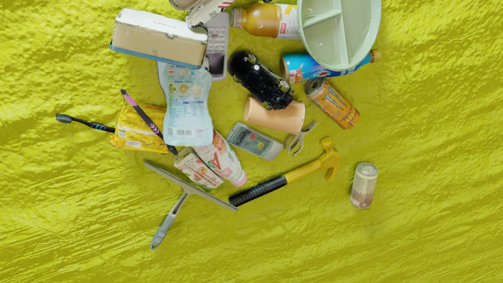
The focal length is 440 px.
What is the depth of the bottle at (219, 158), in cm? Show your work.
Edges: (208, 144), (242, 185)
Actual size ≈ 12.2 cm
Apparent size = √((242 − 208)² + (185 − 144)²) = 53 px
Depth = focal length × actual size / apparent size = 440 × 12.2 / 53 = 101.3 cm
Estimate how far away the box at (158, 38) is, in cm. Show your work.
Edges: (113, 27), (206, 48)
Actual size ≈ 17.7 cm
Apparent size = √((206 − 113)² + (48 − 27)²) = 95 px
Depth = focal length × actual size / apparent size = 440 × 17.7 / 95 = 82.0 cm
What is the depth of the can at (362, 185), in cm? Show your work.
Edges: (368, 162), (358, 207)
Actual size ≈ 12.3 cm
Apparent size = √((368 − 358)² + (207 − 162)²) = 46 px
Depth = focal length × actual size / apparent size = 440 × 12.3 / 46 = 117.7 cm
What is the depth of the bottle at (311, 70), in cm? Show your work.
Edges: (280, 64), (379, 59)
Actual size ≈ 21.5 cm
Apparent size = √((379 − 280)² + (64 − 59)²) = 99 px
Depth = focal length × actual size / apparent size = 440 × 21.5 / 99 = 95.6 cm
